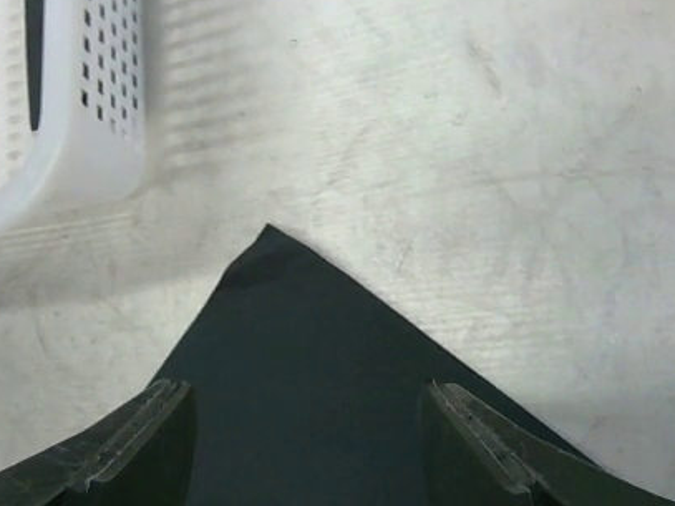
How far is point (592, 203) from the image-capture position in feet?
0.84

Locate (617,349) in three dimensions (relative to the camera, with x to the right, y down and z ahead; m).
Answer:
(0.104, 0.036, 0.243)

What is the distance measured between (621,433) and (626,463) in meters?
0.01

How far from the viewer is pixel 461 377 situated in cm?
25.7

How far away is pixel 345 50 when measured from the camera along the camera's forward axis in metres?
0.30

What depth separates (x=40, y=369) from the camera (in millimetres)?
319

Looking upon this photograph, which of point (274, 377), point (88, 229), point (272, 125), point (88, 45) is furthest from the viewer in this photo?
point (88, 229)

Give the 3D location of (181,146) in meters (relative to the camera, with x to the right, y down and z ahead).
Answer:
(-0.075, -0.051, 0.314)

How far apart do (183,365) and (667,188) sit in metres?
0.21

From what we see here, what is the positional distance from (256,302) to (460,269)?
3.53 inches

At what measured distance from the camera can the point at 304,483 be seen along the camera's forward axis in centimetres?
26.9

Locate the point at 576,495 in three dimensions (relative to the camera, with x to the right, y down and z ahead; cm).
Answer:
(2.9, 2.9, 7.8)

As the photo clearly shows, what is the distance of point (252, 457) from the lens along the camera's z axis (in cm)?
27.7

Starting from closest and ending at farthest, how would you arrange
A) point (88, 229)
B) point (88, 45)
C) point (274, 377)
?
point (88, 45), point (274, 377), point (88, 229)

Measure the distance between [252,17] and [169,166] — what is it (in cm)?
8.0

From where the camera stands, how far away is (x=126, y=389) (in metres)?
0.30

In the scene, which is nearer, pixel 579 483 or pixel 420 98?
pixel 579 483

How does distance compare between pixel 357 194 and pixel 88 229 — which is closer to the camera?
pixel 357 194

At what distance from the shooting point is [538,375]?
9.84 inches

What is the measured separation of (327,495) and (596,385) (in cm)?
11.5

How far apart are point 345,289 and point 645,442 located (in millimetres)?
127

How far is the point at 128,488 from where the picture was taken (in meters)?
0.10

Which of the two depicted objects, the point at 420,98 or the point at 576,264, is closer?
the point at 576,264
